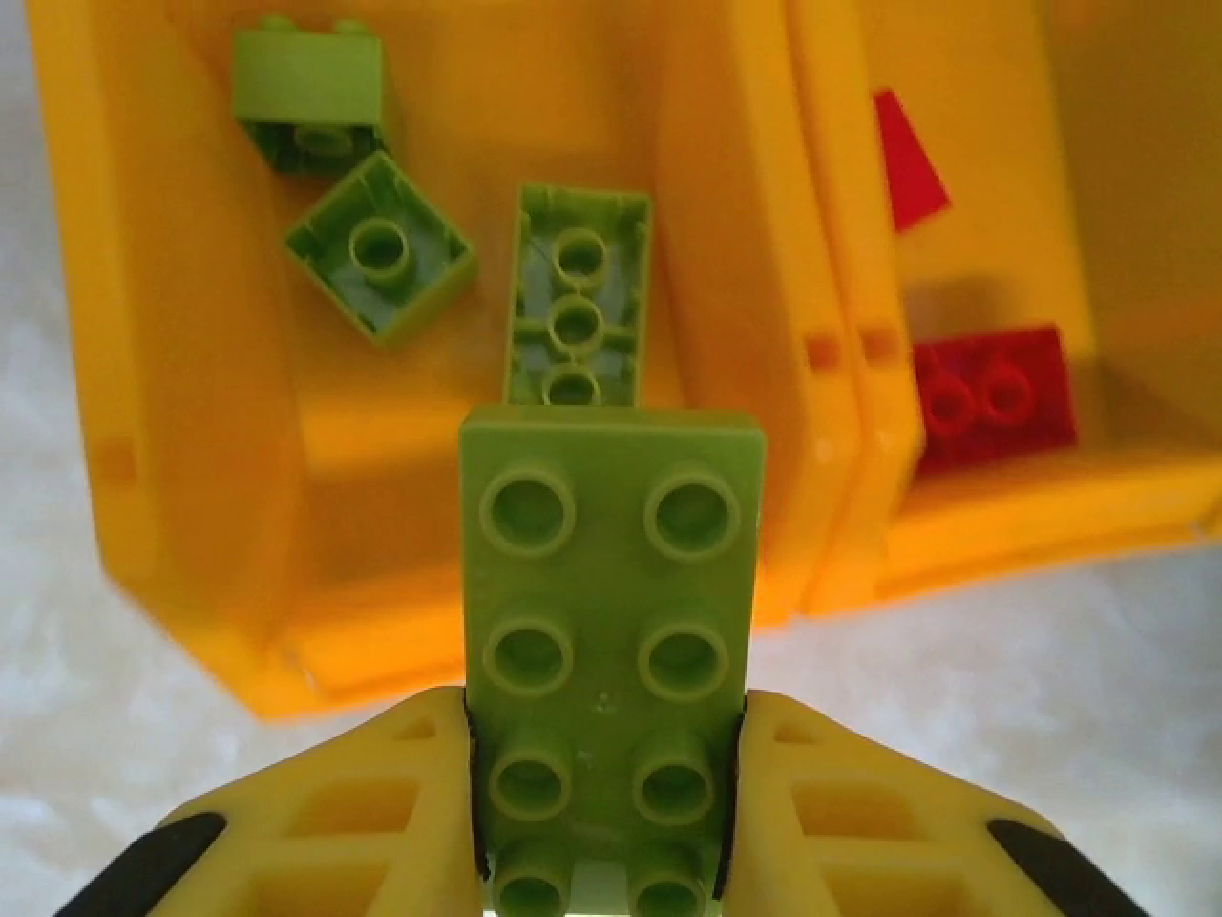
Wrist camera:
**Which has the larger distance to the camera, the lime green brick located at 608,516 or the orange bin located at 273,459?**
The orange bin.

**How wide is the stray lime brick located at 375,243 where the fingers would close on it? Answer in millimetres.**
35 mm.

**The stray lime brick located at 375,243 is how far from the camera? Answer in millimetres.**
171 mm.

